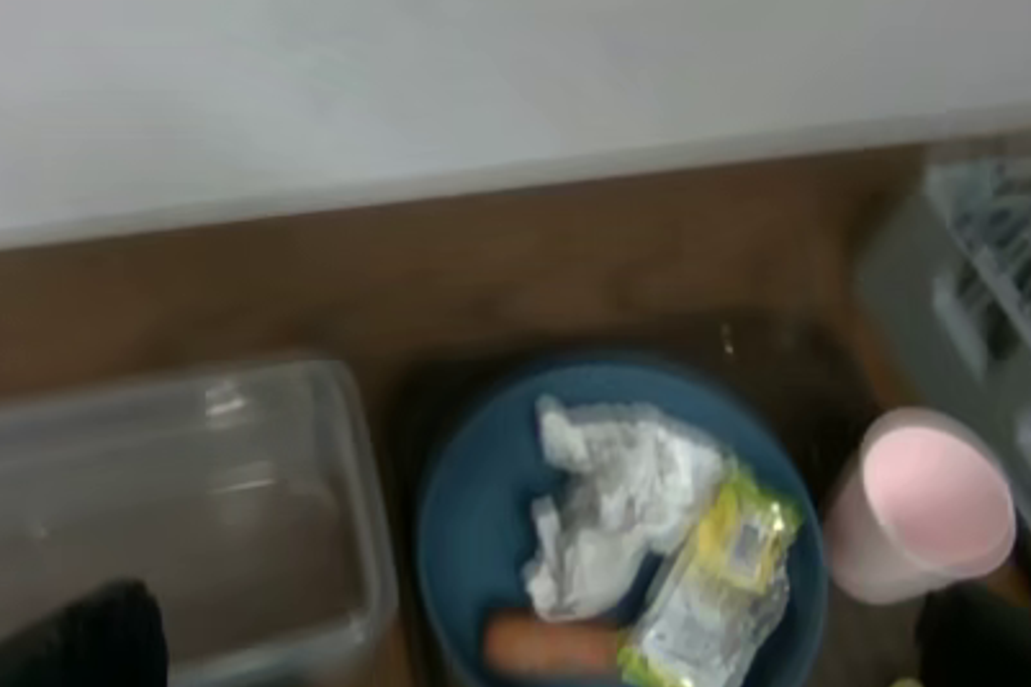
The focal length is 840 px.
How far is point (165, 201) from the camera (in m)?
0.520
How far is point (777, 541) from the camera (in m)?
0.420
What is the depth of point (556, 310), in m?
0.539
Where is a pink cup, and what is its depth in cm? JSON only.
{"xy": [921, 521], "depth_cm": 43.4}
